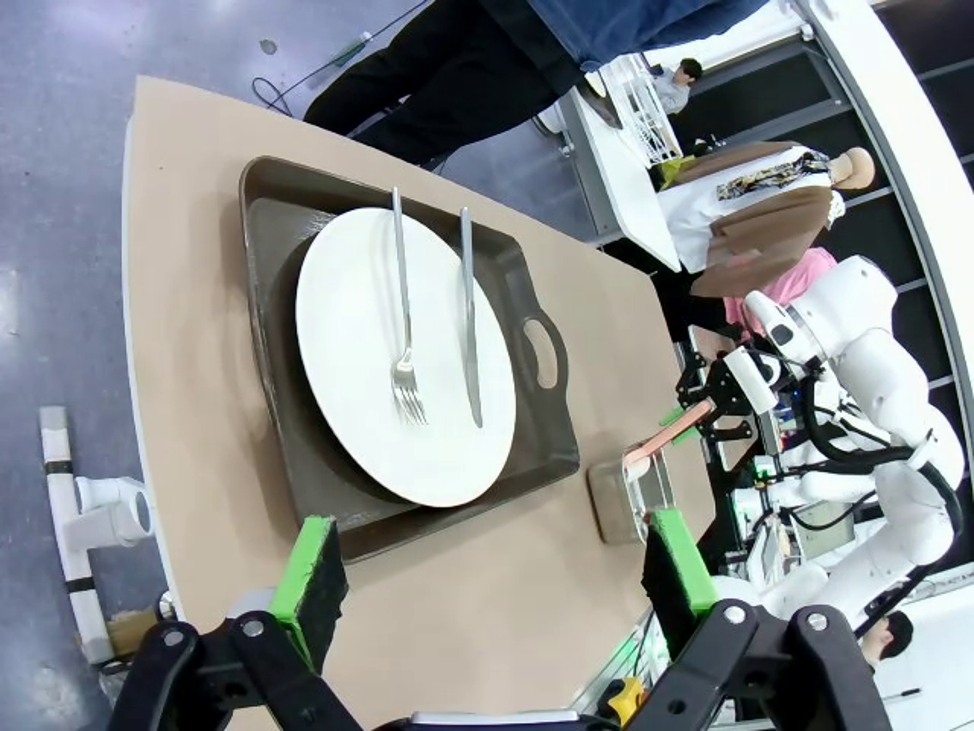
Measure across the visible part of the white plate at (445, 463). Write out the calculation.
True size ≈ 24.7 cm
Edges: (348, 214), (463, 502)
Size in the image = sqrt((463 - 348)^2 + (502 - 214)^2) = 310 px
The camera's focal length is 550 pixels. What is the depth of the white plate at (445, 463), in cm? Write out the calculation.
Distance = focal length * true size / size in the image = 550 * 24.7 / 310 = 43.8 cm
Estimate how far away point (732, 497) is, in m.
2.010
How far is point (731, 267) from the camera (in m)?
1.924
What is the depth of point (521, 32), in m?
0.931
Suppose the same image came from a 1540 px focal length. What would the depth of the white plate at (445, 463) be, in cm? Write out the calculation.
Distance = focal length * true size / size in the image = 1540 * 24.7 / 310 = 122.7 cm
